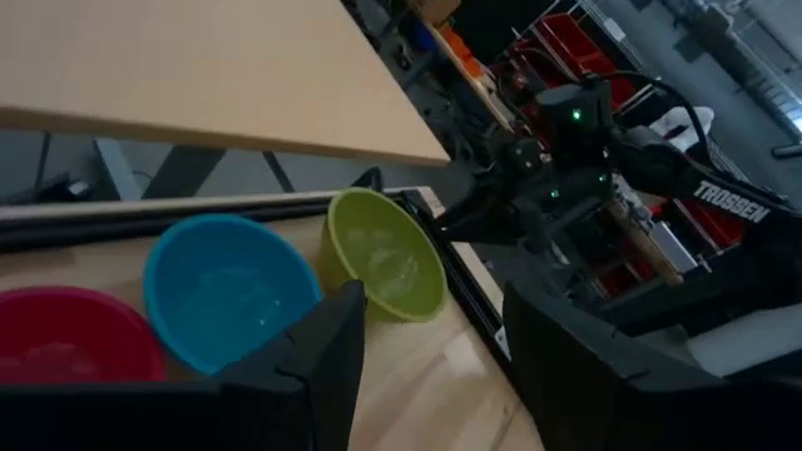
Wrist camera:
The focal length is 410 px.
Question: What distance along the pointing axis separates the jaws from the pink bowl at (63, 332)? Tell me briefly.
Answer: About 12.2 cm along the axis.

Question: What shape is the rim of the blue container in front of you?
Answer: The rim of the blue container is round.

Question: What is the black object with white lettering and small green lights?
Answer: It is a robot arm.

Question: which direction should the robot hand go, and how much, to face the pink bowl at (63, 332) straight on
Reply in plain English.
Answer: 22.9 cm to the left and 9.5 cm down in the gripper's own frame.

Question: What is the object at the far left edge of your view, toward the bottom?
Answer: A pinkish-red bowl

